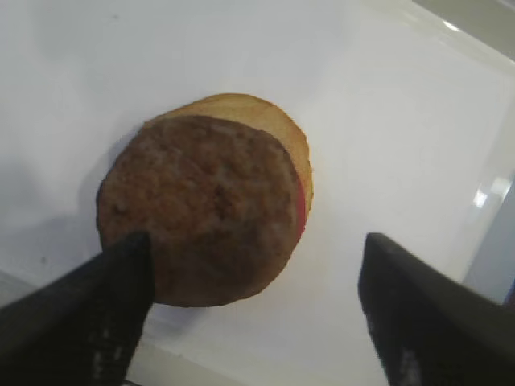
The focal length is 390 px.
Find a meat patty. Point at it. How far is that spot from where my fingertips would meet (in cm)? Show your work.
Where the fingertips would meet: at (258, 261), depth ≈ 12.2 cm
Meat patty: at (201, 209), depth ≈ 17.1 cm
Forward = object depth - fingertip depth = 17.1 - 12.2 = 4.9 cm
Right of the fingertips ≈ -2.5 cm
Down from the fingertips ≈ -1.3 cm
Straight-line distance = √(forward² + right² + down²) = √(4.9² + (-2.5)² + (-1.3)²) = 5.7 cm
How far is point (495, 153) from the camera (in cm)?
22.7
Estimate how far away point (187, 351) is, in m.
0.213
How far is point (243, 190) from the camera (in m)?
0.172
